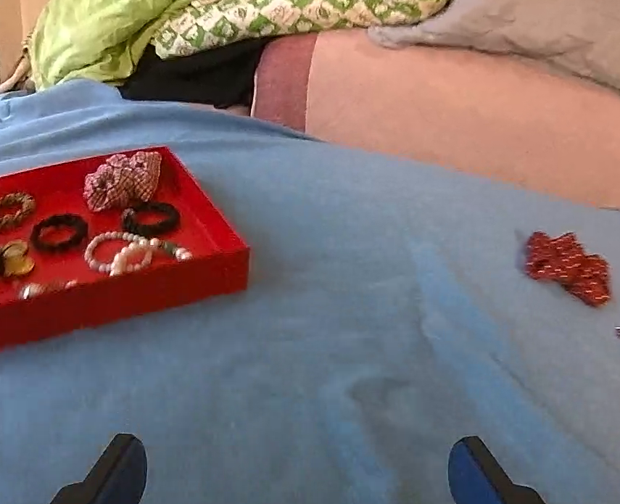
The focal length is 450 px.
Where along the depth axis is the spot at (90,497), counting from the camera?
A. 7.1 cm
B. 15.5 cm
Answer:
A
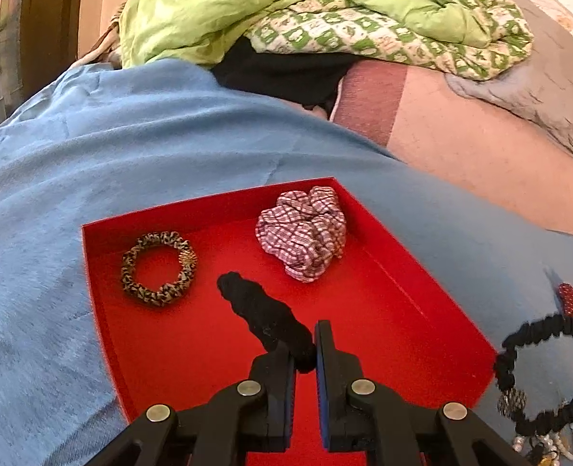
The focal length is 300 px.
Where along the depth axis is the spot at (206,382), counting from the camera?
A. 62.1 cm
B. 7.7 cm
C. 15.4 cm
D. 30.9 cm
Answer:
C
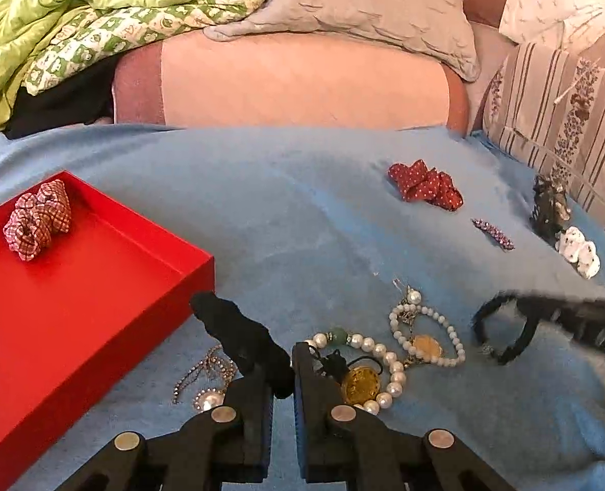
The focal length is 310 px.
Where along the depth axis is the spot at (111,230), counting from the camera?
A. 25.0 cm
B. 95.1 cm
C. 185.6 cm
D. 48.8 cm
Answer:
A
